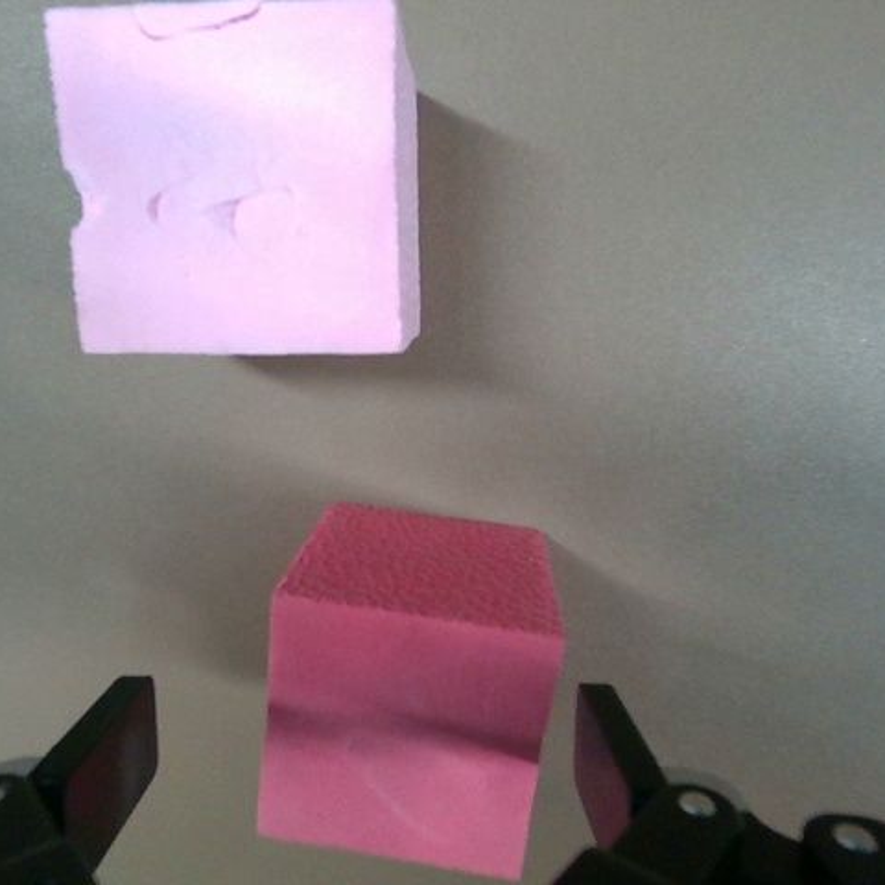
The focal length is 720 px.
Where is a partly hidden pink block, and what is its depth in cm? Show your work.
Pixel: (419, 640)
Edge pixels: (270, 660), (548, 709)
Size in pixels = √((548 - 270)² + (709 - 660)²) = 282 px
Real size ≈ 5.7 cm
Depth = focal length · real size / size in pixels = 720 · 5.7 / 282 = 14.6 cm
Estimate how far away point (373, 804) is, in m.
0.152
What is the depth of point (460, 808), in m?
0.150
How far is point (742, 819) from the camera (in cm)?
10.3
